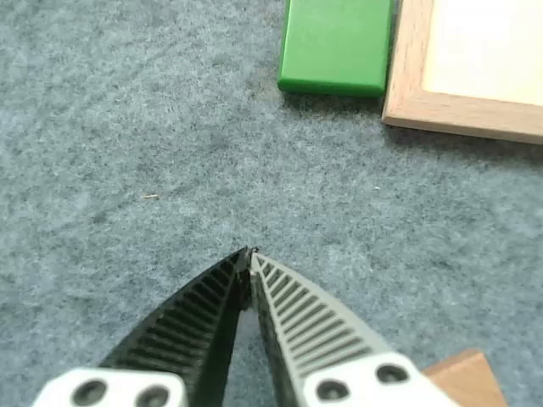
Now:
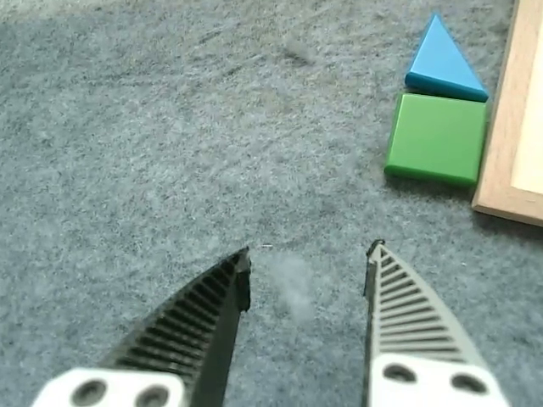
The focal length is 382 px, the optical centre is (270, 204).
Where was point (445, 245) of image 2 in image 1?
[356, 169]
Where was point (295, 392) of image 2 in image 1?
hidden
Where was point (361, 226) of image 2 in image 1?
[259, 159]
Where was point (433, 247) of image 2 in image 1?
[342, 172]
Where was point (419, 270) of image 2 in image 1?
[328, 202]
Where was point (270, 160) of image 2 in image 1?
[142, 90]
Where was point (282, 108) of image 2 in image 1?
[151, 21]
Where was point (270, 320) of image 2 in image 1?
[166, 282]
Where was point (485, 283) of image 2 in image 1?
[401, 207]
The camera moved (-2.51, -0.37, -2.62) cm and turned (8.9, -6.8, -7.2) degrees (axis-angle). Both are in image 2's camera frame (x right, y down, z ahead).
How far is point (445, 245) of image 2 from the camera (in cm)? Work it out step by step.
Same point in image 1: (356, 169)
Lens distortion: small
With the camera's turn undone = (356, 169) rotated by (-8.9, 6.8, 7.2) degrees = (405, 243)
Shift in x = 405 − 445 = -40 px
Pixels from centre = 405 − 270 = 135 px
Depth = (focal length × move right − pixels from centre × move ahead) / shift = (382 × (-2.51) − 135 × (-2.62)) / (-40) = (-958.82 − (-353.7)) / (-40) = -605.12 / (-40) = 15.1 cm
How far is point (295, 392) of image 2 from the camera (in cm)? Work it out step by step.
Same point in image 1: hidden, so can't triangulate
Estimated depth ≈ 15.2 cm
